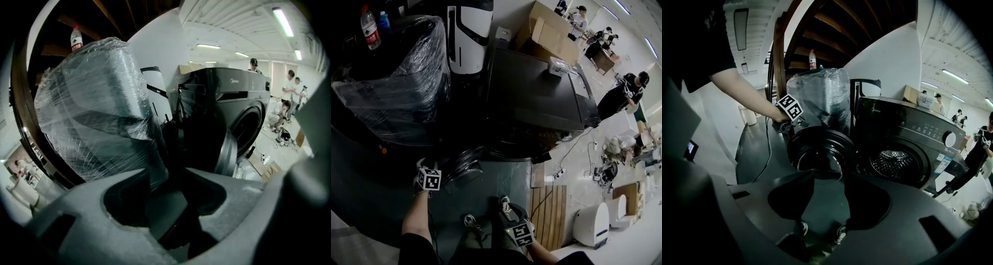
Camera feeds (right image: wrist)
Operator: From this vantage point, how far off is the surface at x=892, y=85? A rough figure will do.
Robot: Roughly 108 cm.
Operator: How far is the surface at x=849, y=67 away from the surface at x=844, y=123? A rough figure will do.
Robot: Roughly 148 cm.
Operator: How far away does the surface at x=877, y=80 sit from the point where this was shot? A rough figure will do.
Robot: Roughly 100 cm.
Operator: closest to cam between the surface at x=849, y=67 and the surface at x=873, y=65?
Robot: The surface at x=873, y=65.
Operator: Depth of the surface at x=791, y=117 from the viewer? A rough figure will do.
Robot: Roughly 30 cm.
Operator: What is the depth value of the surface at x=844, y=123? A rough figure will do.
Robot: Roughly 90 cm.
